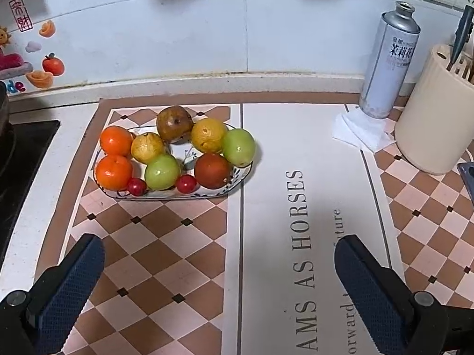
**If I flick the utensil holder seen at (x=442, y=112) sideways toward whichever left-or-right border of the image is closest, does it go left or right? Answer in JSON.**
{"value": "right"}

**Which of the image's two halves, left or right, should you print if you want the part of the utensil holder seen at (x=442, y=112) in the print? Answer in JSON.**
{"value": "right"}

